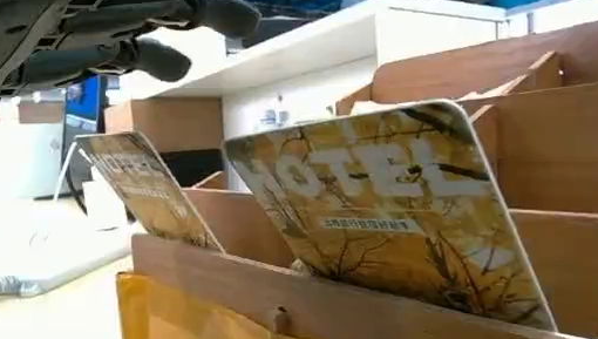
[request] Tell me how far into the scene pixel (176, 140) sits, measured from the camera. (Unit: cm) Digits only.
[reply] 101.8
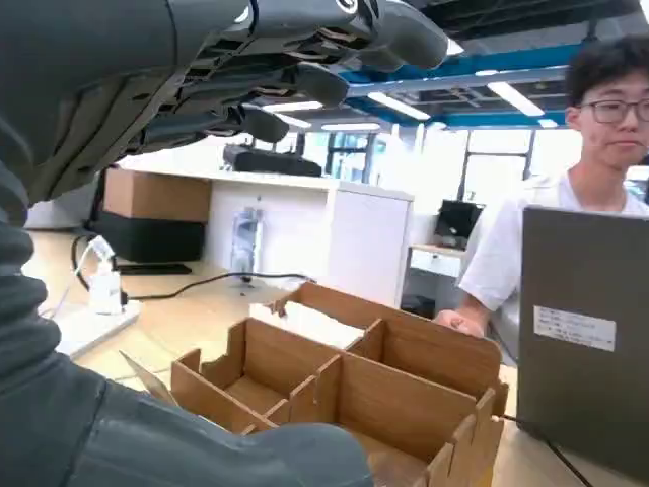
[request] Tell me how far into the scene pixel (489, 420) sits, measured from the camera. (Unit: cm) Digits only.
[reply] 25.6
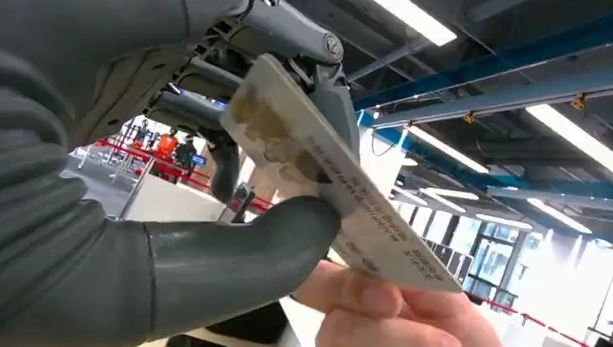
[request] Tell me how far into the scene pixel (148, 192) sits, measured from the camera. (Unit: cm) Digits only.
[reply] 137.5
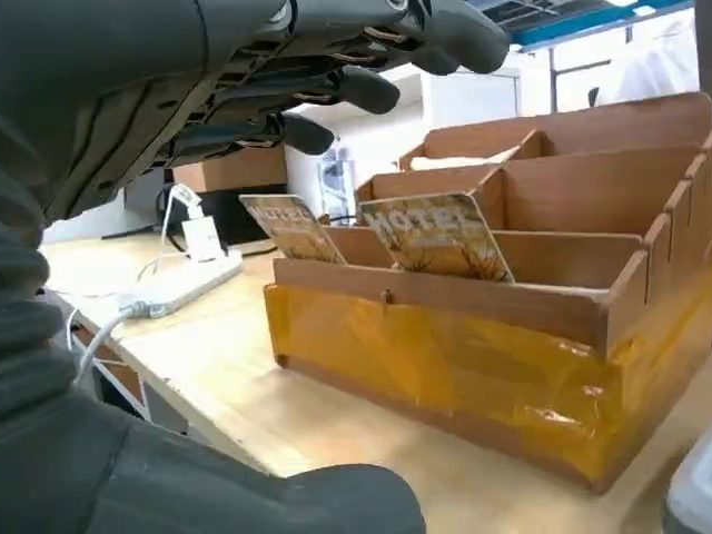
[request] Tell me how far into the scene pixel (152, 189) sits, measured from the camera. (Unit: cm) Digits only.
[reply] 130.0
